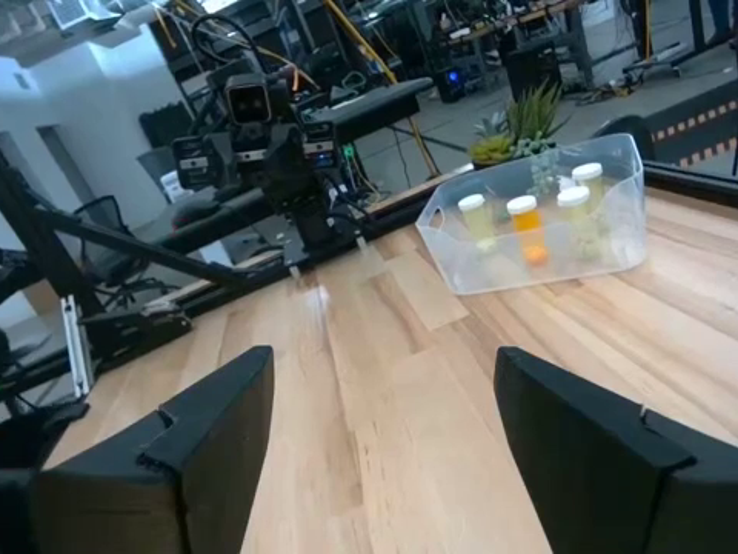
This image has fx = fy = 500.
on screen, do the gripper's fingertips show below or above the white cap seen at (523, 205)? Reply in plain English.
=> In the photo, the gripper's fingertips are below the white cap seen at (523, 205).
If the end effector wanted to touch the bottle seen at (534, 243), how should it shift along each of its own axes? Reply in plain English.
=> In the gripper frame, the offset from the fingertips to the bottle seen at (534, 243) is 154 mm right, 68 mm down and 321 mm forward.
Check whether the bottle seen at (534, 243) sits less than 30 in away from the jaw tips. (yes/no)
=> yes
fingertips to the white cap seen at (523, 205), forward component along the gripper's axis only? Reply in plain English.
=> In the gripper's forward direction, the gap from the tips to the white cap seen at (523, 205) measures 369 mm.
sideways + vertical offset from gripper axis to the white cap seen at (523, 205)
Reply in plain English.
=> In the gripper frame, pointing the fingers straight at the white cap seen at (523, 205) calls for a shift of 158 mm right and 45 mm down.
